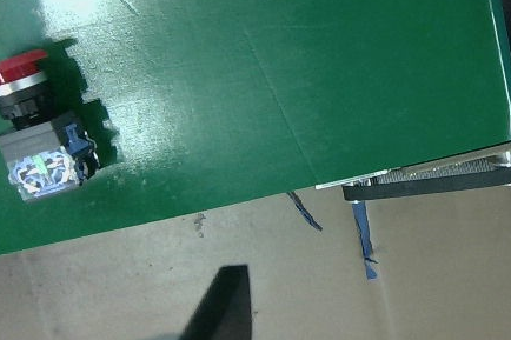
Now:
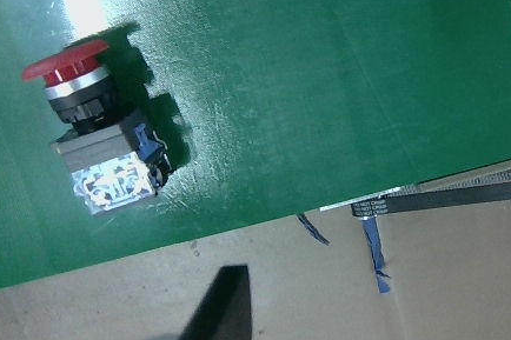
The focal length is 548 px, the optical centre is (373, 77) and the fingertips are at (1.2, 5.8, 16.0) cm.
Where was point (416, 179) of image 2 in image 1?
[394, 164]
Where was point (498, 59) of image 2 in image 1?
[475, 59]
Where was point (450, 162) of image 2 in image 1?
[426, 150]
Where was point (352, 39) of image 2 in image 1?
[333, 44]
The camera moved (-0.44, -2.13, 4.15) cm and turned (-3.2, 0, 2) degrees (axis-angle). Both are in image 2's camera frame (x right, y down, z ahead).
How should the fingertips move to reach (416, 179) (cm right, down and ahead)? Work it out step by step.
Same point in image 1: (394, 164)
Lens distortion: small
Corrected for the turn = (394, 164) rotated by (3.2, 0, -2) degrees = (396, 132)
Parallax in y = 132 - 179 = -47 px
Pixels from centre = 132 - 77 = 55 px
Depth = (focal length * move down - pixels from centre * move ahead) / parallax = (548 * (-2.13) - 55 * 4.15) / (-47) = (-1167.24 - 228.25) / (-47) = -1395.49 / (-47) = 29.7 cm
Right of the camera = (x - centre x) * depth / focal length = (416 - 373) * 29.7 / 548 = 2.3 cm
Down from the camera = (y - centre y) * depth / focal length = (179 - 77) * 29.7 / 548 = 5.5 cm
From the fingertips = (right, down, depth) - fingertips = (2.3, 5.5, 29.7) - (1.2, 5.8, 16.0) = (1.1, -0.3, 13.7) cm
Between the fingers? no
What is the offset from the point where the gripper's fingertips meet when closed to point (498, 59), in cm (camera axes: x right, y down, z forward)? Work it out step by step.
Same point in image 1: (475, 59)
Lens distortion: small
Corrected for the turn = (475, 59) rotated by (3.2, 0, -2) degrees = (474, 25)
Parallax in y = 25 - 59 = -34 px
Pixels from centre = 25 - 77 = -52 px
Depth = (focal length * move down - pixels from centre * move ahead) / parallax = (548 * (-2.13) - (-52) * 4.15) / (-34) = (-1167.24 - (-215.8)) / (-34) = -951.44 / (-34) = 28.0 cm
Right of the camera = (x - centre x) * depth / focal length = (498 - 373) * 28.0 / 548 = 6.4 cm
Down from the camera = (y - centre y) * depth / focal length = (59 - 77) * 28.0 / 548 = -0.9 cm
From the fingertips = (right, down, depth) - fingertips = (6.4, -0.9, 28.0) - (1.2, 5.8, 16.0) = (5.2, -6.7, 12.0) cm
Between the fingers? no
